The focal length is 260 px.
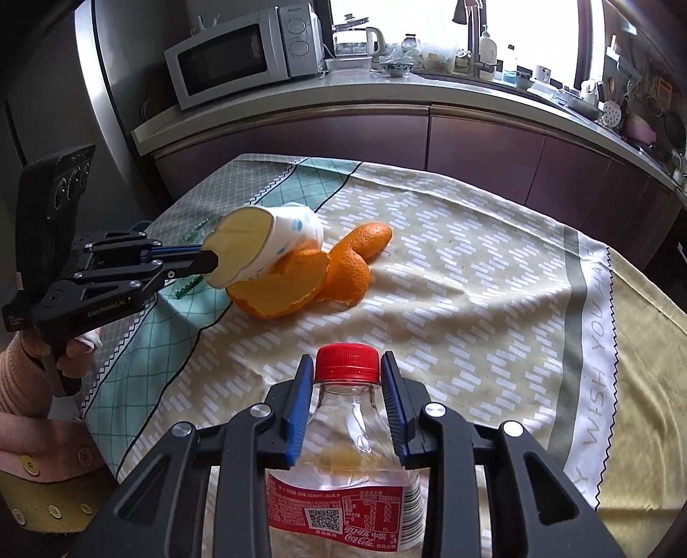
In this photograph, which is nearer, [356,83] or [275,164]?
[275,164]

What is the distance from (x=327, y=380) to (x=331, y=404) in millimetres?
10

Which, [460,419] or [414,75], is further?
[414,75]

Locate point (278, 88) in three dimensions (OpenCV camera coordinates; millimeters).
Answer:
(-166, -524, 492)

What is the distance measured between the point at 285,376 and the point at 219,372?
0.172 feet

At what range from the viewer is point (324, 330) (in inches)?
7.29

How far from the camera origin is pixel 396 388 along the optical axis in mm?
92

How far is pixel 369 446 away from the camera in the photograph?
0.295 ft

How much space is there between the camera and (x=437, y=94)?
0.424m

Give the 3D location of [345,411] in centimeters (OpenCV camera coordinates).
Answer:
(0.0, 4.7, 10.1)

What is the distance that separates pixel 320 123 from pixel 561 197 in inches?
29.92

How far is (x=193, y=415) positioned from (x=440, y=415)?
0.169m

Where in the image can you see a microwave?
[240,55]

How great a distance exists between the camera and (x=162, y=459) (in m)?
0.050

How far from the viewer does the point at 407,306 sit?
0.189 m

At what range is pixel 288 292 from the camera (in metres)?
0.182

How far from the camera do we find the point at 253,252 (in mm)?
160

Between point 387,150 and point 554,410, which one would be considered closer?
point 554,410

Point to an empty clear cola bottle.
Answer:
(344, 451)
